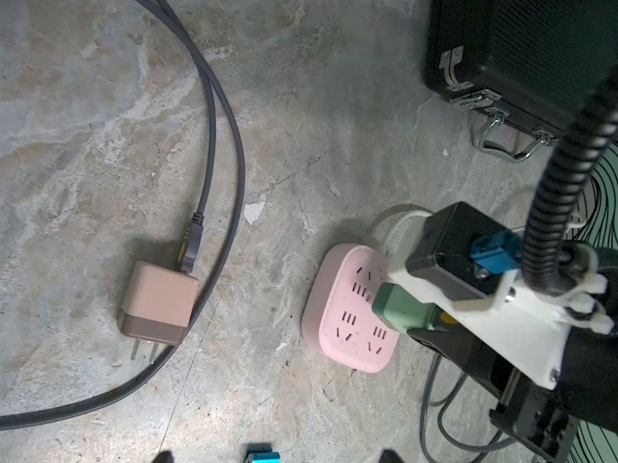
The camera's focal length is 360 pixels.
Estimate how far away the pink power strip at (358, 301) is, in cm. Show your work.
Actual size ~ 9.6 cm
Edges: (338, 361), (375, 251)
Size in the image = sqrt((375 - 338)**2 + (361 - 251)**2) = 116 px
Distance = focal length * actual size / size in the image = 360 * 9.6 / 116 = 29.8 cm
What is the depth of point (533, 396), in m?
0.183
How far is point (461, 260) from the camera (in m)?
0.157
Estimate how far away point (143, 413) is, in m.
0.259
